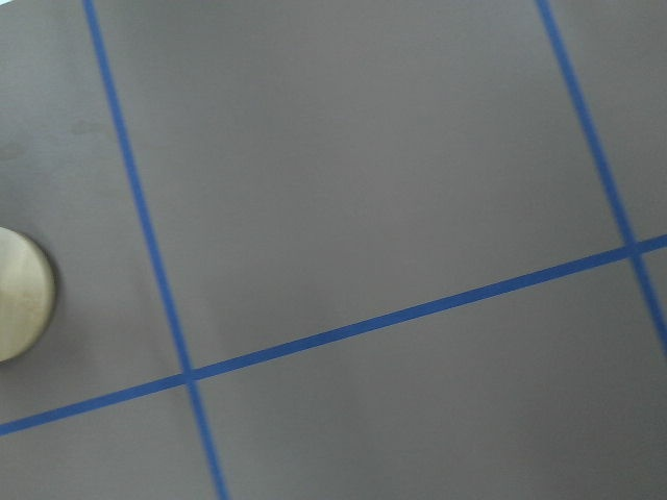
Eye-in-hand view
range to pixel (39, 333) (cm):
44
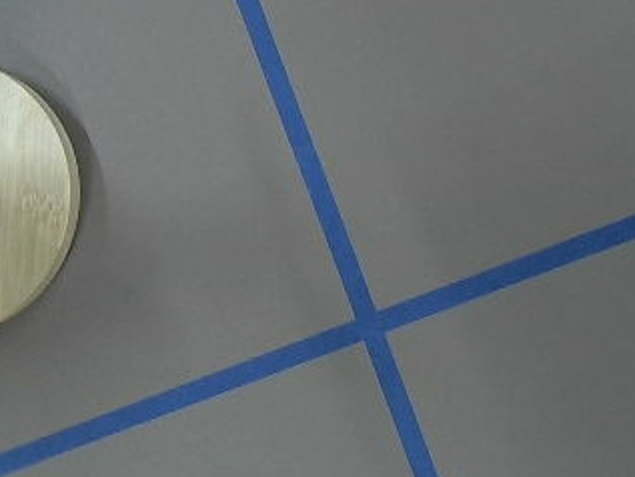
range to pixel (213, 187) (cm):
44
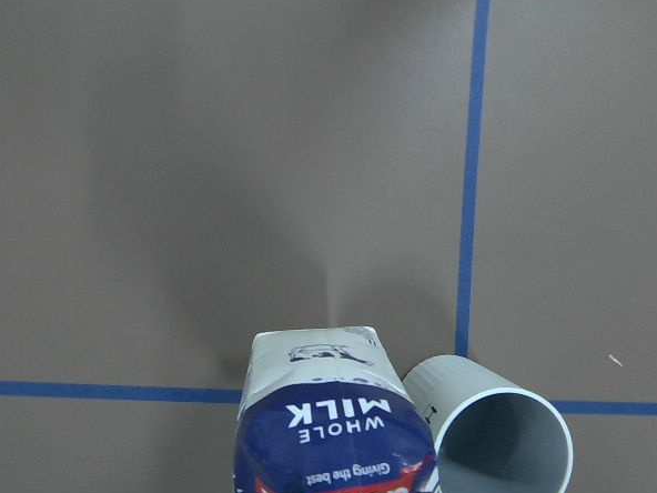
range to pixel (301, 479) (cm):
16
